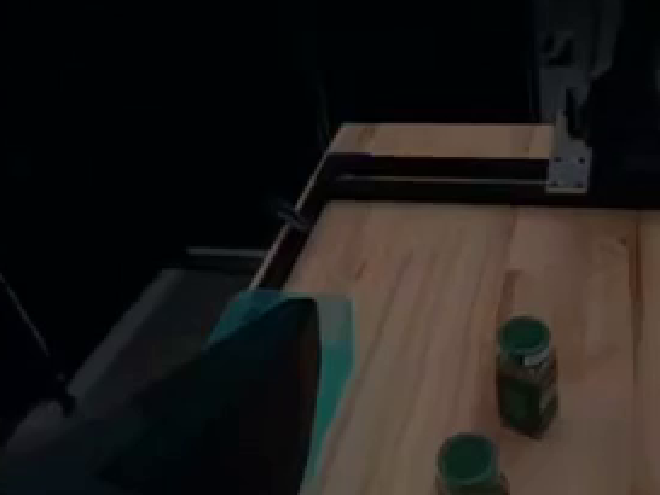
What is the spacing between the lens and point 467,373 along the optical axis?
29.85 inches

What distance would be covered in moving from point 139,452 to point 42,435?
2058 millimetres

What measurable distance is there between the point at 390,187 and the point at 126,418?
0.943 metres

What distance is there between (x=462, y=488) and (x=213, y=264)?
196.5cm

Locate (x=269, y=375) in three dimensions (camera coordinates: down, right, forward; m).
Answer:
(0.013, -0.006, 0.084)

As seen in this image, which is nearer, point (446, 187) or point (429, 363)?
point (429, 363)

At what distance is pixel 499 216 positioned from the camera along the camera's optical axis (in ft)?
3.063

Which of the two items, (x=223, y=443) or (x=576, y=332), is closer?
(x=223, y=443)

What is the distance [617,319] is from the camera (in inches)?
30.20

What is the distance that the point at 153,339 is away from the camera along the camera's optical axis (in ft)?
7.276

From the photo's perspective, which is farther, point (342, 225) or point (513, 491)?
point (342, 225)

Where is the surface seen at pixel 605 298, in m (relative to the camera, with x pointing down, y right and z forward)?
(0.054, 0.289, 0.794)

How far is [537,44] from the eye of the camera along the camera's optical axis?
1.548 meters

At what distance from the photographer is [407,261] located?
0.906 m

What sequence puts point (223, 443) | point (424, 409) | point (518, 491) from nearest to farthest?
1. point (223, 443)
2. point (518, 491)
3. point (424, 409)

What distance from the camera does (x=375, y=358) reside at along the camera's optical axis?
79.9cm

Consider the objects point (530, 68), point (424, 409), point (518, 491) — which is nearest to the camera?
point (518, 491)

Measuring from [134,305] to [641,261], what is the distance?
5.797 feet

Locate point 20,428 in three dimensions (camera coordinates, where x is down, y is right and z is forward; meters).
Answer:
(0.430, -0.729, 2.013)

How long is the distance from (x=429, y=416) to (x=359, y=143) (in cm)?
49.9

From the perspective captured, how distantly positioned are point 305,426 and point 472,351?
2.286 ft

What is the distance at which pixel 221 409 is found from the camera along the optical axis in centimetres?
7.4

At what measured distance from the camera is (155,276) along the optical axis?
242.9 cm
